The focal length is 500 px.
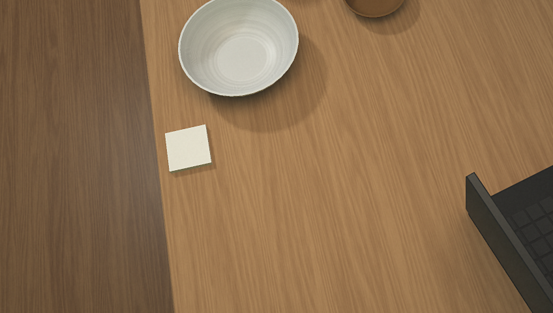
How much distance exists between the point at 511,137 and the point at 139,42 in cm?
126.5

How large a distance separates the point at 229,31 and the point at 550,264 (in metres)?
0.52

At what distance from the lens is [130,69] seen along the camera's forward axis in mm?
1574

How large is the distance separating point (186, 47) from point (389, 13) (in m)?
0.29

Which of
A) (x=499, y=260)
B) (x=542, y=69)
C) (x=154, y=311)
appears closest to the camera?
(x=499, y=260)

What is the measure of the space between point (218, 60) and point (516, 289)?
0.49 metres

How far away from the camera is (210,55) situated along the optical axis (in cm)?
73.0

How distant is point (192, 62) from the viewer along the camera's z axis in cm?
70.5

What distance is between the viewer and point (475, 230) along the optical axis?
60.6cm

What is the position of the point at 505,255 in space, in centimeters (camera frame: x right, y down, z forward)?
(22.6, 9.8, 49.6)

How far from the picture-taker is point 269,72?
70.8 cm

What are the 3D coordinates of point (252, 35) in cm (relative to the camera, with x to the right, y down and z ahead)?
(-3.5, -17.8, 73.7)

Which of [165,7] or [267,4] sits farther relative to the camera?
[165,7]

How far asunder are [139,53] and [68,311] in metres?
0.79

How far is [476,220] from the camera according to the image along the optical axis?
566mm

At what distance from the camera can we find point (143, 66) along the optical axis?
1574 mm

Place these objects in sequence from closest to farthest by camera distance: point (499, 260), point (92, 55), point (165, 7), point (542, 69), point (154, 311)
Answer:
point (499, 260) → point (542, 69) → point (165, 7) → point (154, 311) → point (92, 55)

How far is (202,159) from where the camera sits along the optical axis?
2.196 ft

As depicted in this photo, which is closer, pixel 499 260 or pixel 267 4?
pixel 499 260

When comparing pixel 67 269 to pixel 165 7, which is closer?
pixel 165 7

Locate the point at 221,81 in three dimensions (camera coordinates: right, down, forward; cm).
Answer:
(-7.8, -10.7, 71.2)

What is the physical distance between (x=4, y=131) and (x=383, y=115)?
51.43 inches

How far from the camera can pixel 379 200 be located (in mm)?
632
